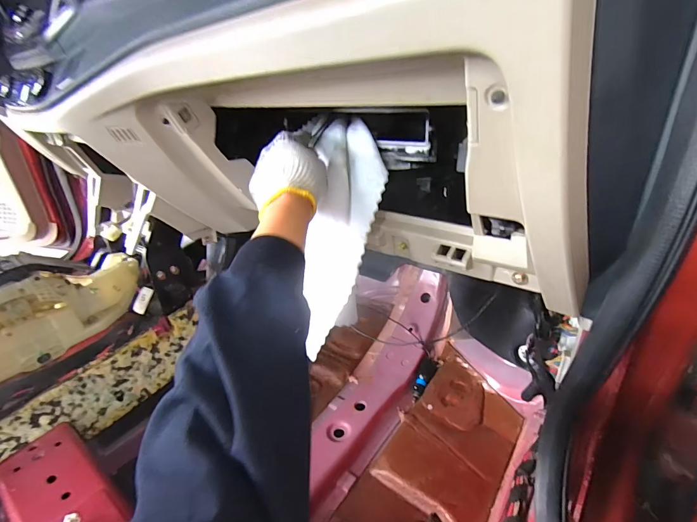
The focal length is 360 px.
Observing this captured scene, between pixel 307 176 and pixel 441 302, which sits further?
pixel 441 302

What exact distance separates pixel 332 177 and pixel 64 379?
1.747ft

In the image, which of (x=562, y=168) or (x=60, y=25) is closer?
(x=562, y=168)

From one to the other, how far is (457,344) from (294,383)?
0.614 m

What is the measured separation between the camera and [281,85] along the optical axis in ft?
1.552

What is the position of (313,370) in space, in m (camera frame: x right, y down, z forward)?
(-0.078, 0.243, 0.798)

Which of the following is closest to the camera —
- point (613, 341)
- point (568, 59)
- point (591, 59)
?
point (568, 59)

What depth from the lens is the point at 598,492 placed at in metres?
0.414

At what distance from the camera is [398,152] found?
494 mm

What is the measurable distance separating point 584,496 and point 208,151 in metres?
0.643

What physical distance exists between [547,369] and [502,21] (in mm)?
442

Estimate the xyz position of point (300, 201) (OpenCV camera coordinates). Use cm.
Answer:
(-5.3, -6.6, 39.6)

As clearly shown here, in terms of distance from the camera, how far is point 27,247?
134.5 cm

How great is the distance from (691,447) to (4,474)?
0.836 meters

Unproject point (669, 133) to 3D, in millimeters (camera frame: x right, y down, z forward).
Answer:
(244, -97, 273)

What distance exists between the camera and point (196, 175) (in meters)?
0.543

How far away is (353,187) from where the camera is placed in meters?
0.504

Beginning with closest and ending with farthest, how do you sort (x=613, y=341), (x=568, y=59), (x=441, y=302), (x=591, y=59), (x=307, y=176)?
(x=568, y=59)
(x=591, y=59)
(x=613, y=341)
(x=307, y=176)
(x=441, y=302)

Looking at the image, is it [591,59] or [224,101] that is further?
[224,101]

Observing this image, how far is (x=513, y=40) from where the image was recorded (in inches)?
7.55

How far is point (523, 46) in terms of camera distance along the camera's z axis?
0.190m

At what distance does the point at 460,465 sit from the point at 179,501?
532 mm

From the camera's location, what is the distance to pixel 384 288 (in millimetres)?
941
